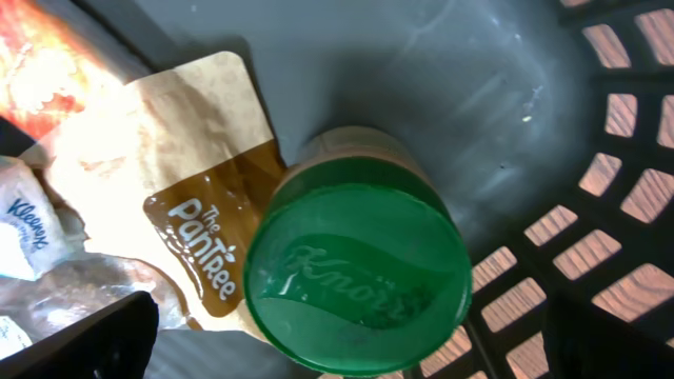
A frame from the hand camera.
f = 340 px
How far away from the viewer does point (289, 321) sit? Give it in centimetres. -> It's 10.1 cm away.
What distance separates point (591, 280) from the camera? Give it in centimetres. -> I'd estimate 12.5 cm.
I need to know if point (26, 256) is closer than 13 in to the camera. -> yes
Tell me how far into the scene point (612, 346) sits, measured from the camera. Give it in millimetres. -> Roughly 67 mm.
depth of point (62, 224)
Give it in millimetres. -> Its depth is about 156 mm.
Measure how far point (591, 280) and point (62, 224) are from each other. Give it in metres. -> Looks like 0.224 m.
